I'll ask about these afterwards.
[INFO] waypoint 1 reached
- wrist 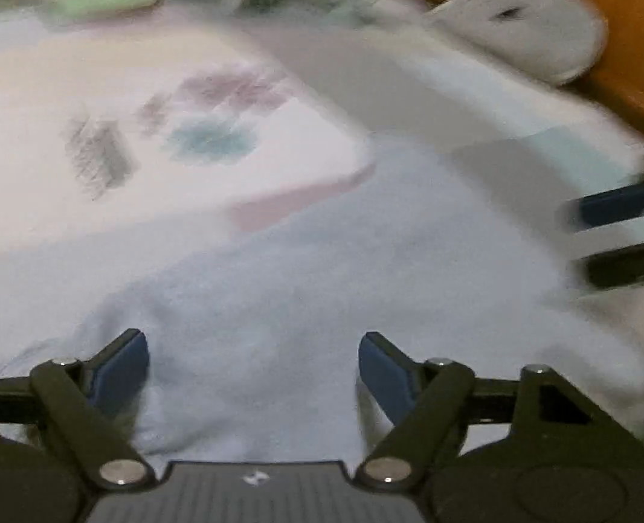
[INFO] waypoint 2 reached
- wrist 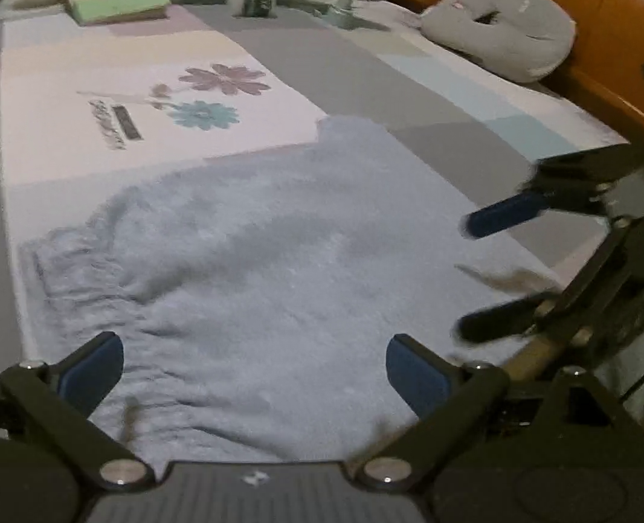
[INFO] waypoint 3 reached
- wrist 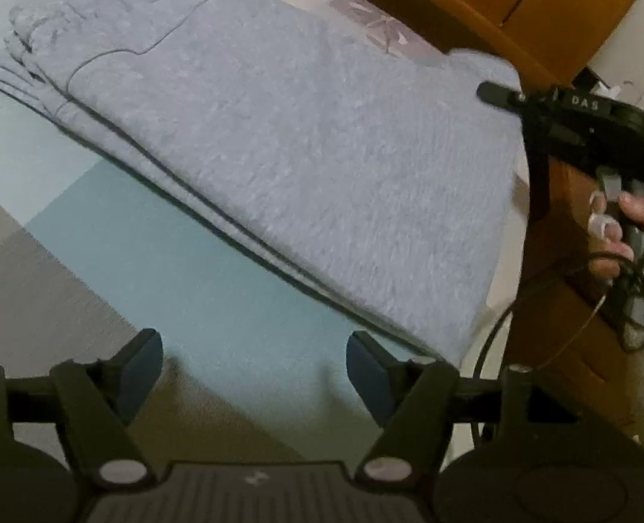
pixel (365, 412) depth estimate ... 228 mm
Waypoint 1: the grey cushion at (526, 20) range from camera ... 777 mm
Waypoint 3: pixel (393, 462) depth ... 65 mm
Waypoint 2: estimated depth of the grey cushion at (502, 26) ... 850 mm
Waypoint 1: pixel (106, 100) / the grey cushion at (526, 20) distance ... 845 mm
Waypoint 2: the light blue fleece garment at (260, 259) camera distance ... 246 mm
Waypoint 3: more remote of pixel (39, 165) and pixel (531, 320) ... pixel (531, 320)
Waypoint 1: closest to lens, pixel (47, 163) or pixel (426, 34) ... pixel (47, 163)
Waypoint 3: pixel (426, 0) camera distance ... 473 mm
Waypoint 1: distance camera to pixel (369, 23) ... 774 mm
